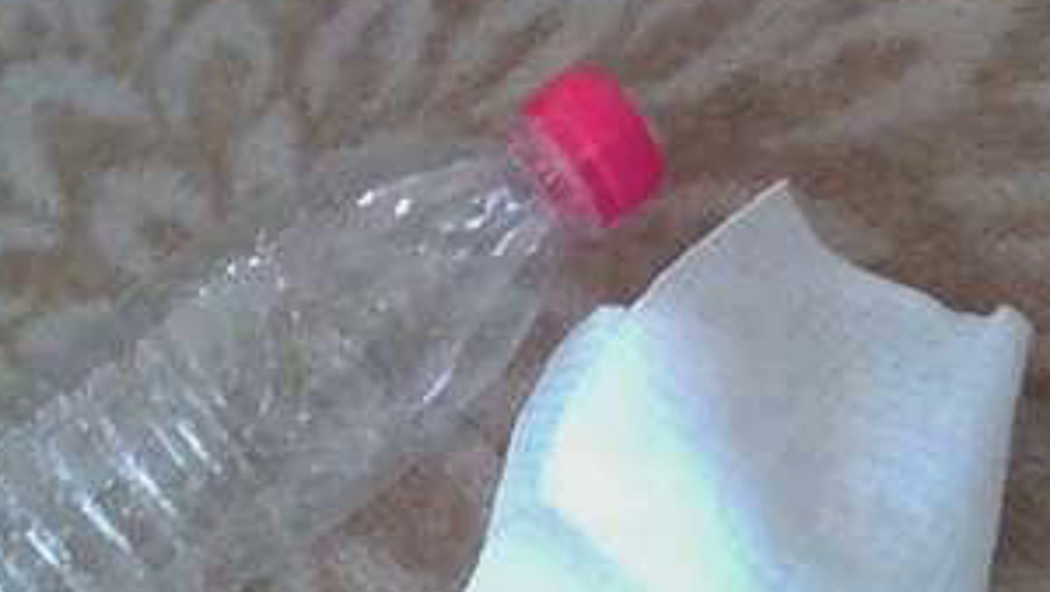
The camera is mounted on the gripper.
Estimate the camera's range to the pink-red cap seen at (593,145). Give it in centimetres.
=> About 27.9 cm.
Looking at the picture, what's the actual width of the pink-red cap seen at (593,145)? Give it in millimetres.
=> About 24 mm.
